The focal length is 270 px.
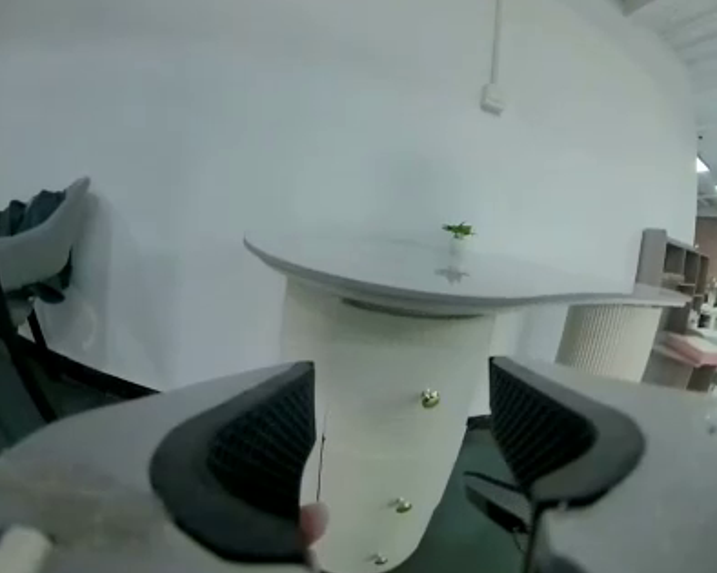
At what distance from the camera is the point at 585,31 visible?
67.3 cm

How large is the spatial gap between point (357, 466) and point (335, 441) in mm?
55

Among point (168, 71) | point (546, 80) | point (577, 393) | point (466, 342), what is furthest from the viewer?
point (546, 80)

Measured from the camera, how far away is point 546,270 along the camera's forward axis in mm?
933

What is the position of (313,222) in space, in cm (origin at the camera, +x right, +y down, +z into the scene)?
(-13.6, -18.6, 80.3)

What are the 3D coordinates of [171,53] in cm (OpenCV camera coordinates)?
(-64.1, -69.6, 60.8)

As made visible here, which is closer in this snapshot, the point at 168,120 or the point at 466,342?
the point at 466,342

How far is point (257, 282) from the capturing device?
2.744 ft

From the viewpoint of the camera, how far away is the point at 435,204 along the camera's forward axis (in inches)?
32.48

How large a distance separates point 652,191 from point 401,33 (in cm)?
158.2

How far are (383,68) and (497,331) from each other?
1.03m

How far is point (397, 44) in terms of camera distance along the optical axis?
667 mm

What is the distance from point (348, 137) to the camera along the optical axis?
0.74 metres

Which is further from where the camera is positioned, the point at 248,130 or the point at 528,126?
the point at 528,126

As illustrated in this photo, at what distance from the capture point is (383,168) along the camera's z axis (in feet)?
2.55

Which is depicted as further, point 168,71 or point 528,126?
point 528,126

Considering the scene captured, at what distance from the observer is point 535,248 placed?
0.91m

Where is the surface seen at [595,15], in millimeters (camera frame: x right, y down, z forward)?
(1226, -1366, 643)

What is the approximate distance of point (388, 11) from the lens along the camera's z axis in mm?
628

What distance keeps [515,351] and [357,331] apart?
93.1cm

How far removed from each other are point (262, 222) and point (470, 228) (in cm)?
63.1

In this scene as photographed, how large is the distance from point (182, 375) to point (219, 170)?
691 mm

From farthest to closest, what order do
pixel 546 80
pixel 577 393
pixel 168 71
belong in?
pixel 546 80 > pixel 168 71 > pixel 577 393
